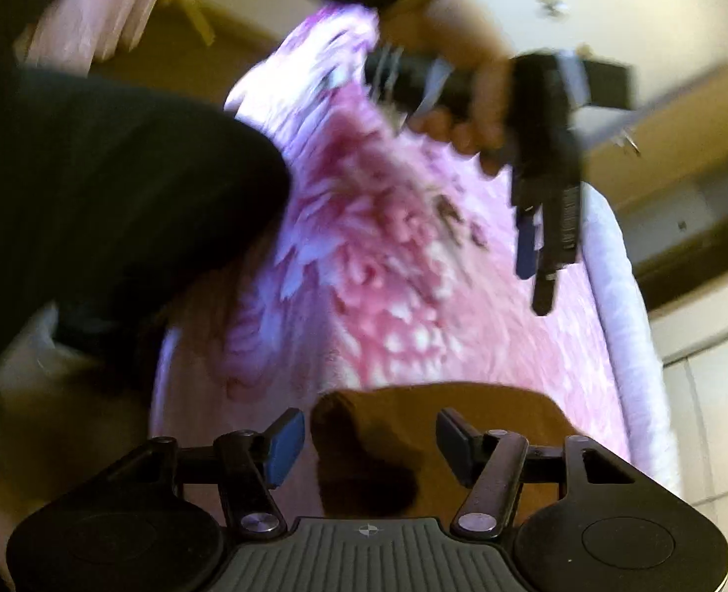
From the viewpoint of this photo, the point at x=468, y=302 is 319 millimeters away.
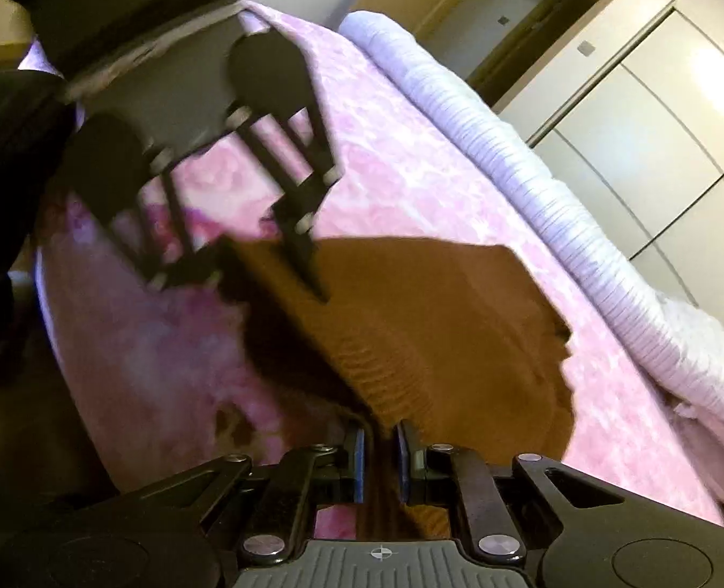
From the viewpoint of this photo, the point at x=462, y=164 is 819 millimeters away.
